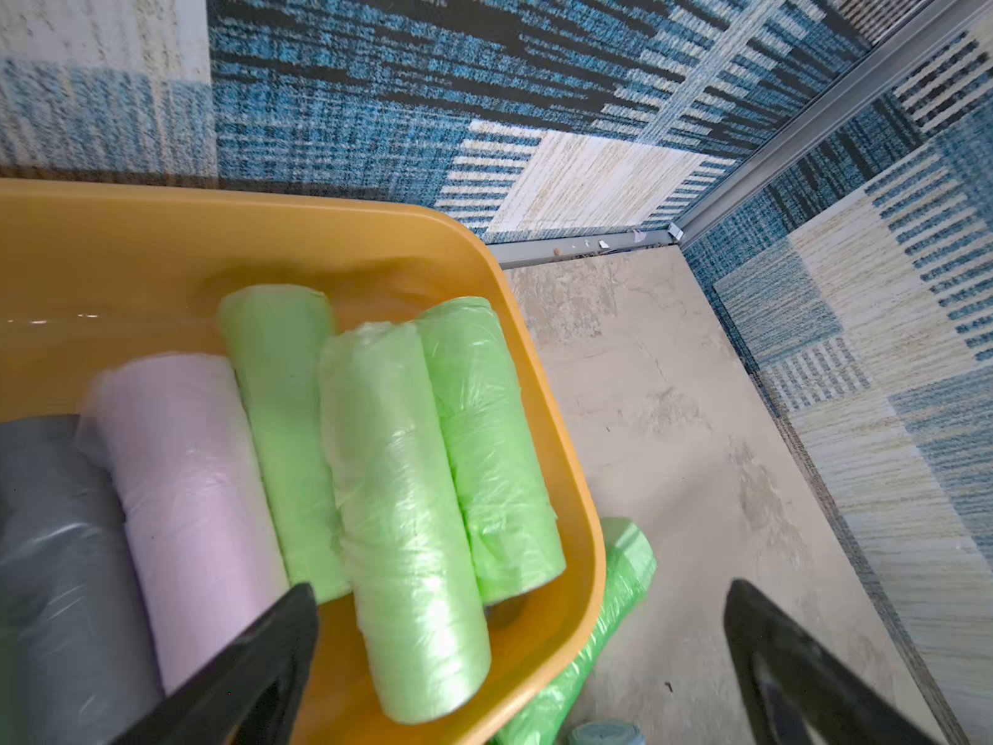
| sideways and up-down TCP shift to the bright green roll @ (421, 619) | 39 millimeters to the left, 64 millimeters down |
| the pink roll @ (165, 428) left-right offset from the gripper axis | 134 millimeters to the left |
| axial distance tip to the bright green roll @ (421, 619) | 37 millimeters |
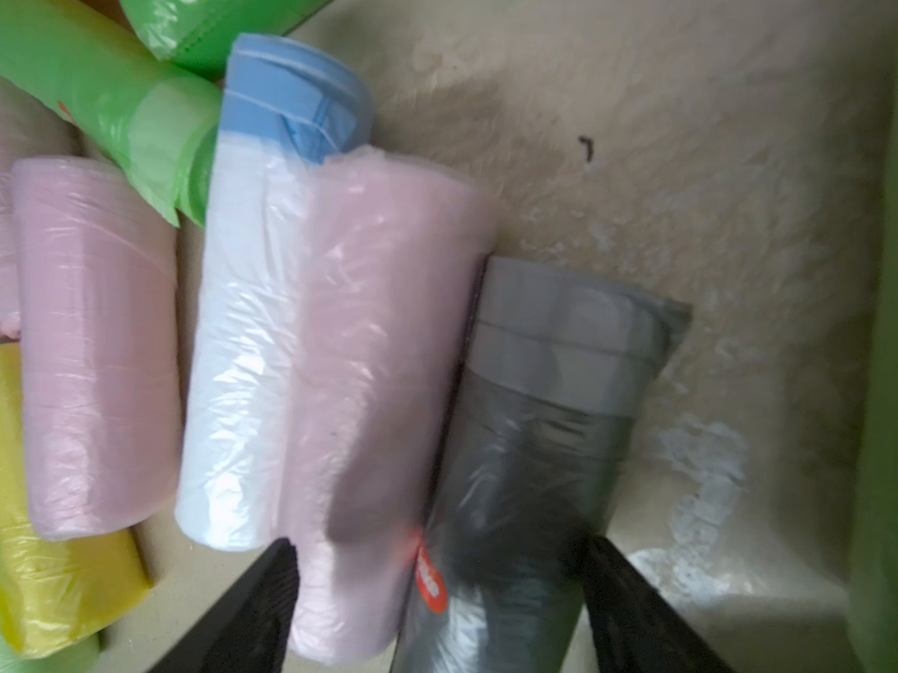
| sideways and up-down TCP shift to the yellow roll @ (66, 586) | 169 millimeters to the left, 82 millimeters down |
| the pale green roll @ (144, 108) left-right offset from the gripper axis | 102 millimeters to the left |
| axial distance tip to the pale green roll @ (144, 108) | 90 millimeters |
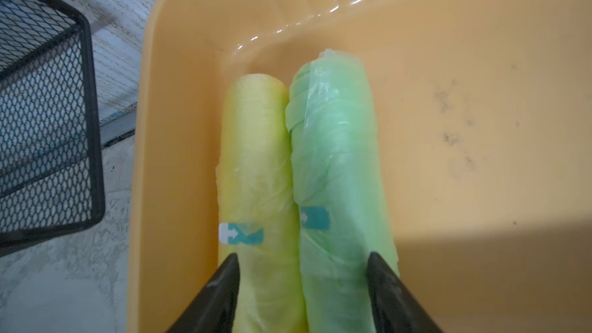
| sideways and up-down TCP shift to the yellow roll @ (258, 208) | 20 millimeters to the left, 16 millimeters up |
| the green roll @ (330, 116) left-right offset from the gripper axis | 12 millimeters to the right |
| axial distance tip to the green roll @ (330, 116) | 27 millimeters |
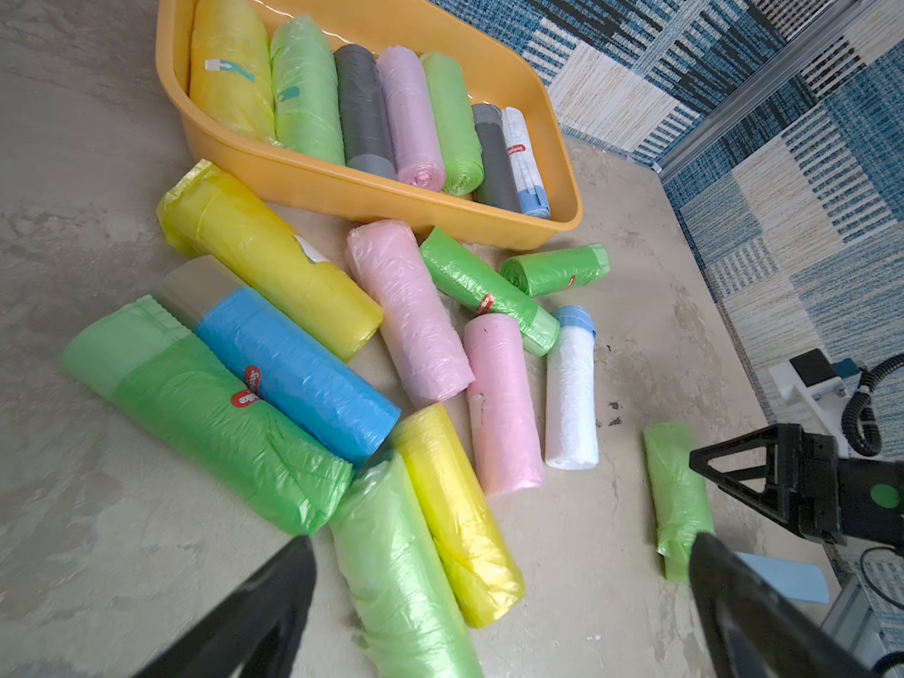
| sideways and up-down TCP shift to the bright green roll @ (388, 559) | 63 millimeters to the left, 108 millimeters down |
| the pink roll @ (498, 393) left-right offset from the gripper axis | 5 millimeters to the left |
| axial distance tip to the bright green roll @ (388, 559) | 70 millimeters |
